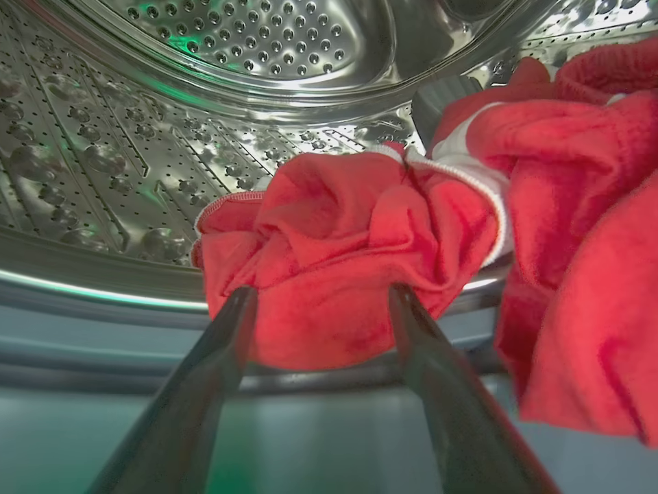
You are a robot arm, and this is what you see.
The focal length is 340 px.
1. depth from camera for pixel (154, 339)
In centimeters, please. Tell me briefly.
Somewhere near 13.1 cm.
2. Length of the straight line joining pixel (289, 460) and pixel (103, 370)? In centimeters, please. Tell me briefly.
Looks like 7.3 cm.
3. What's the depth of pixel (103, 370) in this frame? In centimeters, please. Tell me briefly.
Roughly 11.7 cm.
